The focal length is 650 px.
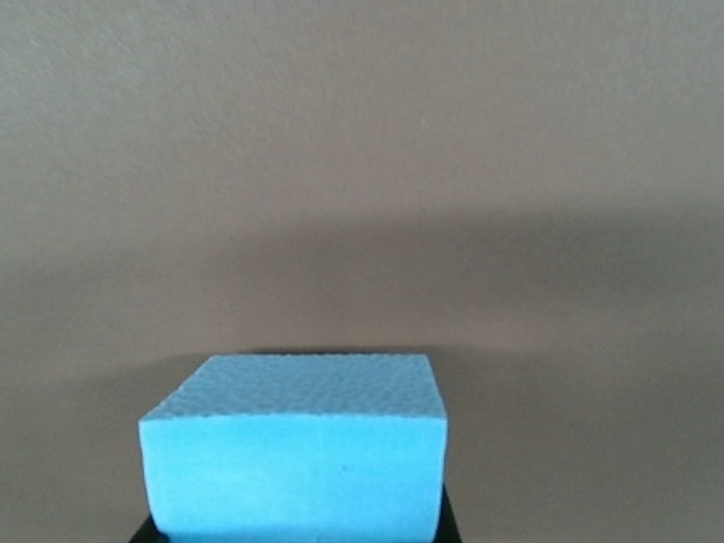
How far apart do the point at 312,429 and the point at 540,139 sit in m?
0.108

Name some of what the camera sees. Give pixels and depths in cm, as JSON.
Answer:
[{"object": "blue block", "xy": [299, 466], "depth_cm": 12.6}]

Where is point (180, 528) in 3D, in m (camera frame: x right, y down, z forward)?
(-0.036, 0.051, 0.128)

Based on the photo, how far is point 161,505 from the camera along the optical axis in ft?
0.417

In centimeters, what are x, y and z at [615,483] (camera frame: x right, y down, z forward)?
(8.0, 6.7, 20.4)

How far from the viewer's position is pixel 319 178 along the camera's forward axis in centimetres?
18.2

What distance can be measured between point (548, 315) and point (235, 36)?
4.68 inches

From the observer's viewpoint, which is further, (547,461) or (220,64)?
(547,461)

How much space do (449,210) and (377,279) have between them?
2.8cm

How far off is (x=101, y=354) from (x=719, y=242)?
0.185 m

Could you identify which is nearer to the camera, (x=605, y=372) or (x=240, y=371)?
(x=240, y=371)

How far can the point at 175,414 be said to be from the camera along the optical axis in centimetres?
12.6

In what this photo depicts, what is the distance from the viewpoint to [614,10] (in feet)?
0.583

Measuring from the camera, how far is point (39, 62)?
173 mm

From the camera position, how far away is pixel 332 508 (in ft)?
0.417

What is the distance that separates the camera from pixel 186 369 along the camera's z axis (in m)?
0.190

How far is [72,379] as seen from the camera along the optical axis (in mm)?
189
